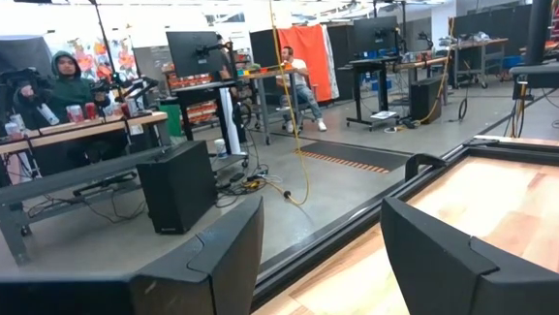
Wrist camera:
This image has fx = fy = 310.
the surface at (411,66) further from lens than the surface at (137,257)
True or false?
True

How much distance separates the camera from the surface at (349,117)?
Its depth is about 4.61 m.

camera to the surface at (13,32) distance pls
Close to 3.16 m.

